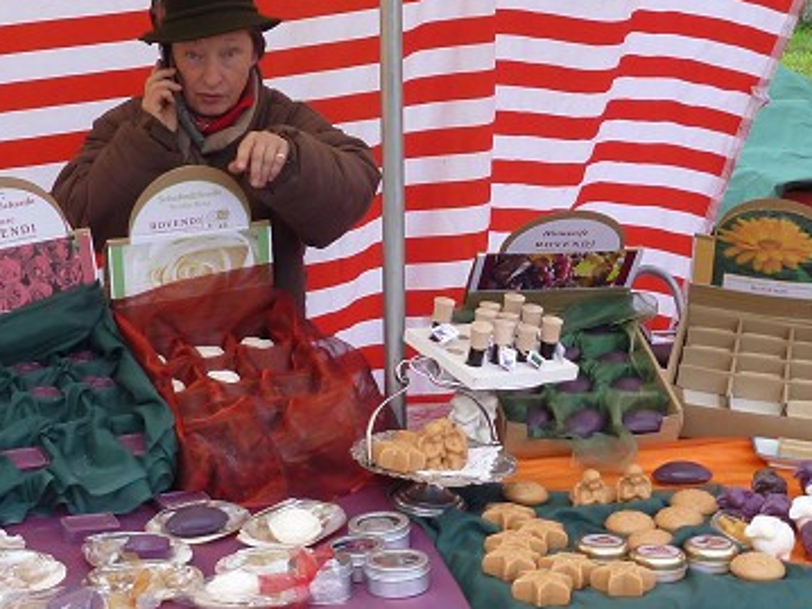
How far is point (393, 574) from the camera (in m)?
2.05
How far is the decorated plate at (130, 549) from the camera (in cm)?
215.2
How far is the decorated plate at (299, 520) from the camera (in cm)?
221.9
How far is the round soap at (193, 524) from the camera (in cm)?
222.6
